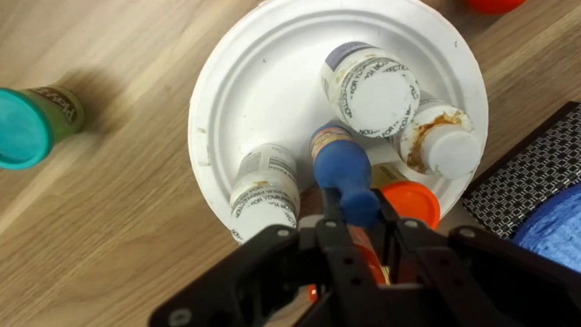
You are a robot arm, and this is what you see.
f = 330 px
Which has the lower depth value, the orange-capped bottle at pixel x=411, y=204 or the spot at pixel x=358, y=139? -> The orange-capped bottle at pixel x=411, y=204
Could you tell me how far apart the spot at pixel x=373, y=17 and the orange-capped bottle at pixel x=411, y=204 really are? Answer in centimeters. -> Around 12.6 centimeters
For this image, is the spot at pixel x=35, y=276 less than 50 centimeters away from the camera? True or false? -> True
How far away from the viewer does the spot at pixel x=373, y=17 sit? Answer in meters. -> Around 0.216 meters
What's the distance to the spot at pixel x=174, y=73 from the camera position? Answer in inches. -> Around 9.6 inches
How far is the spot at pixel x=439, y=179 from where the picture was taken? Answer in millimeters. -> Around 267 millimeters
